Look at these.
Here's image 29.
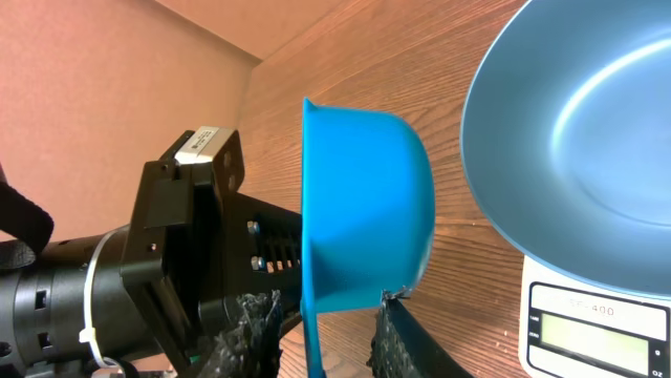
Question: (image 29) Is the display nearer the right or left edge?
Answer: right

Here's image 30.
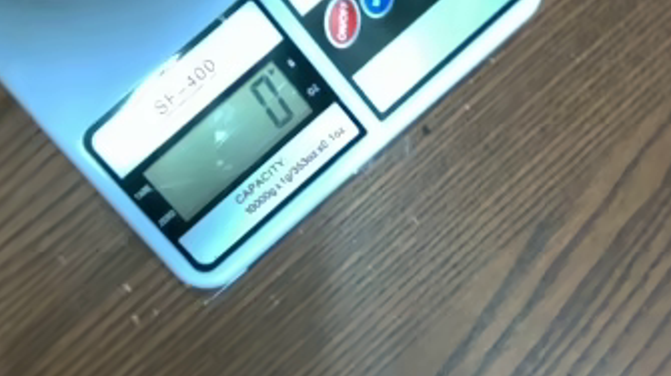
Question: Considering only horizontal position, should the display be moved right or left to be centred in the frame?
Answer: right

